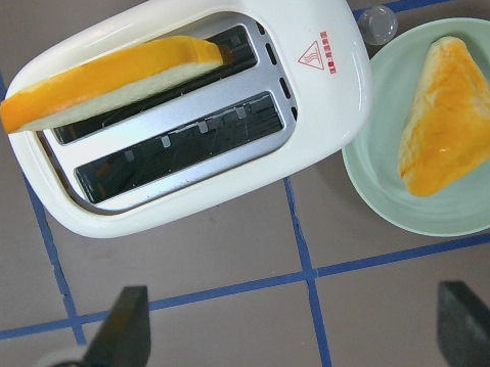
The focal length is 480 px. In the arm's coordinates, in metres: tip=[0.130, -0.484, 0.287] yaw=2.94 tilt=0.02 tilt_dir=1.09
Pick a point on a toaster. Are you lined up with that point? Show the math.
Toaster: pixel (79, 172)
Where the gripper would land: (275, 186)
Gap right in the image ≈ -0.123 m
Gap up in the image ≈ 0.011 m
Image right, in the arm's axes = (cos(yaw), sin(yaw)) = (cos(2.94), sin(2.94)) = (-0.980, 0.200)
Image up, in the arm's axes = (-sin(yaw), cos(yaw)) = (-0.200, -0.980)
Move = gap right · image right + gap up · image up = -0.123 · (-0.980, 0.200) + 0.011 · (-0.200, -0.980) = (0.118, -0.035) m
Target = tip + move = (0.130, -0.484) + (0.118, -0.035) = (0.248, -0.519) m
Distance to move = √(0.118² + (-0.035)²) = 0.123 m
Lined up (within 0.02 m)? 0.123 ≥ 0.02, so no
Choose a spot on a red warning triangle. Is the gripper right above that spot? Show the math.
Red warning triangle: pixel (312, 59)
Where the gripper would land: (275, 186)
Gap right in the image ≈ 0.022 m
Gap up in the image ≈ 0.077 m
Image right, in the arm's axes = (cos(yaw), sin(yaw)) = (cos(2.94), sin(2.94)) = (-0.980, 0.200)
Image up, in the arm's axes = (-sin(yaw), cos(yaw)) = (-0.200, -0.980)
Move = gap right · image right + gap up · image up = 0.022 · (-0.980, 0.200) + 0.077 · (-0.200, -0.980) = (-0.037, -0.071) m
Target = tip + move = (0.130, -0.484) + (-0.037, -0.071) = (0.093, -0.555) m
Distance to move = √((-0.037)² + (-0.071)²) = 0.080 m
Lined up (within 0.02 m)? 0.080 ≥ 0.02, so no
